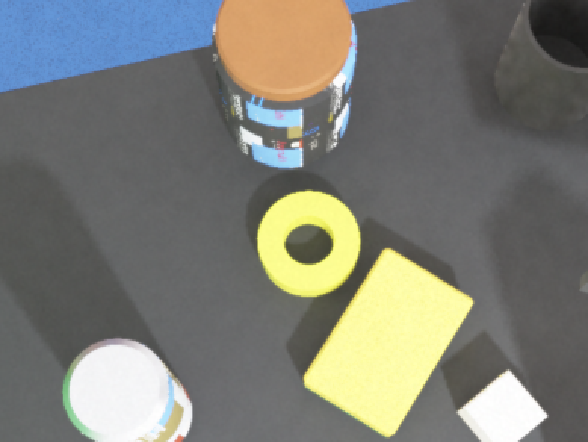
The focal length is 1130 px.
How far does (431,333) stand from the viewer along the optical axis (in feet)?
2.211

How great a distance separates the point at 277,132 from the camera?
2.166 ft

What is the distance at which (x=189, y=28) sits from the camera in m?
1.691

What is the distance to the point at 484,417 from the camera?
2.149 ft

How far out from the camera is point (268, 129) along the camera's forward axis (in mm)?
658

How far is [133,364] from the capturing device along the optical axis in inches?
22.24
